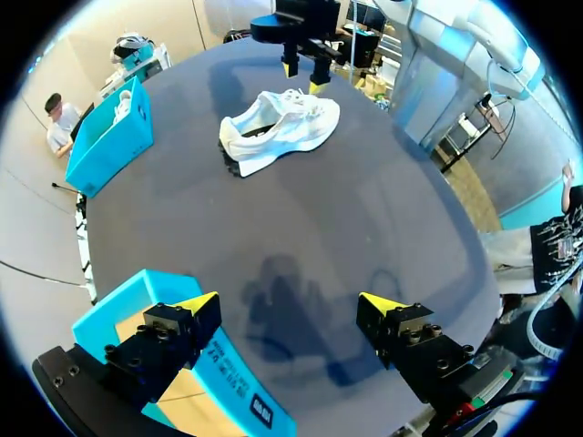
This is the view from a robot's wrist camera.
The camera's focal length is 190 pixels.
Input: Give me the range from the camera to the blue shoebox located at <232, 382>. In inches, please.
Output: The blue shoebox located at <232, 382> appears at a camera distance of 7.6 in.
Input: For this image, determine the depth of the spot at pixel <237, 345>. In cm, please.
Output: The spot at pixel <237, 345> has a depth from the camera of 28.2 cm.
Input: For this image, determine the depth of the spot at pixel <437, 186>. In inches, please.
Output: The depth of the spot at pixel <437, 186> is 15.3 in.
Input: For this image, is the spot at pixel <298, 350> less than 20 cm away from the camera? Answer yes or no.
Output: No.
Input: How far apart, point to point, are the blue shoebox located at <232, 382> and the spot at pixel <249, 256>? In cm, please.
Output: Taking depth into account, the blue shoebox located at <232, 382> and the spot at pixel <249, 256> are 21.8 cm apart.
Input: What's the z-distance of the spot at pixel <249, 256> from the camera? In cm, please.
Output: The distance between the lens and the spot at pixel <249, 256> is 33.3 cm.
